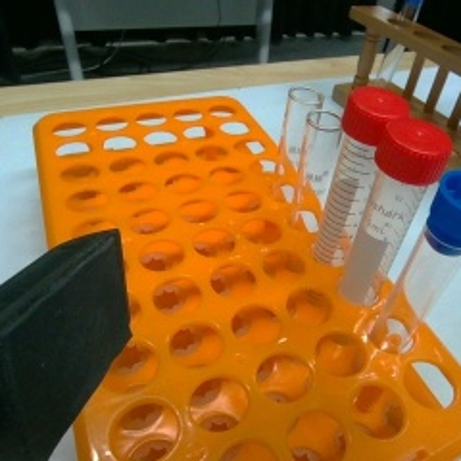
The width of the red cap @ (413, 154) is 0.019 m.
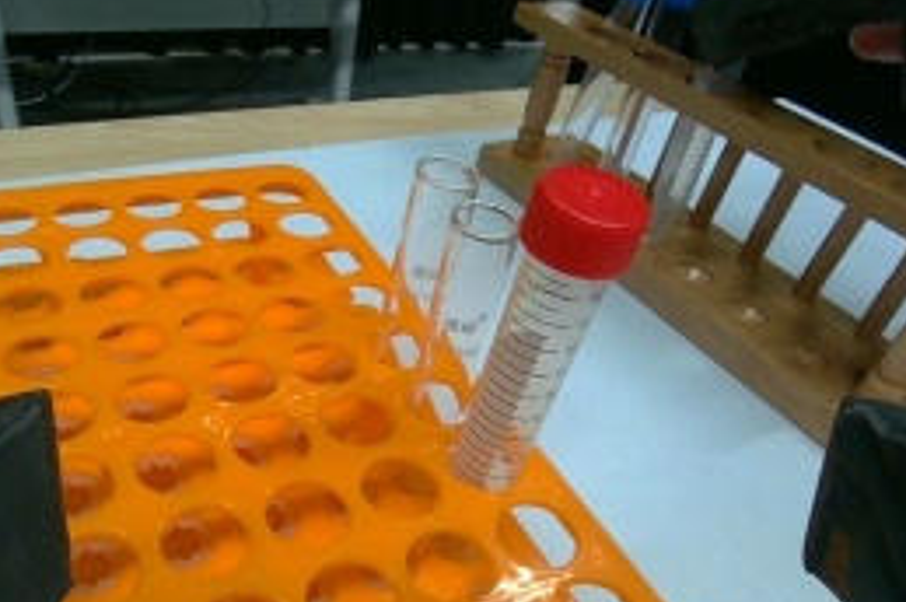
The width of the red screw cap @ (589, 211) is 0.020 m.
